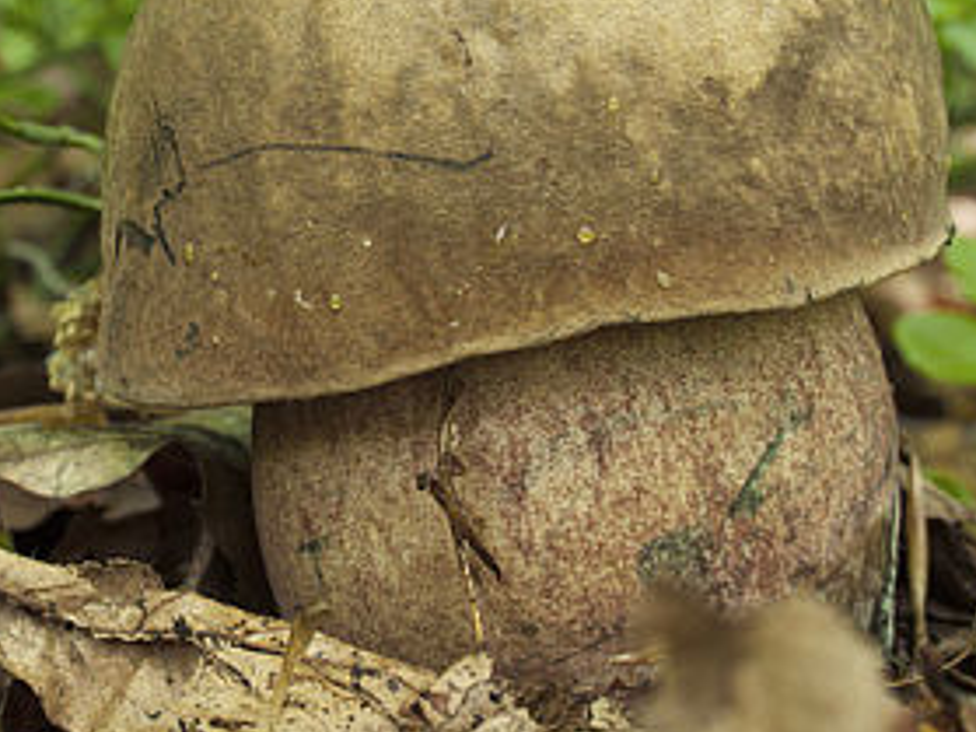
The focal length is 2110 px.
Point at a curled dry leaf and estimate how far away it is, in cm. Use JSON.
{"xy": [194, 677], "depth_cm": 24.3}
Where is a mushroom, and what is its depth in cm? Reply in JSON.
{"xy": [533, 211], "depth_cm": 22.7}
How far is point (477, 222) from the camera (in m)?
0.228
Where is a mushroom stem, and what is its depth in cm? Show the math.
Position in the image: (585, 492)
Edges: (264, 548), (893, 436)
Size in the image = √((893 − 264)² + (548 − 436)²) = 639 px
Actual size ≈ 7.5 cm
Depth = focal length × actual size / size in the image = 2110 × 7.5 / 639 = 24.8 cm
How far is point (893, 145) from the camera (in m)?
0.241
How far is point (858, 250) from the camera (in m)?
0.236
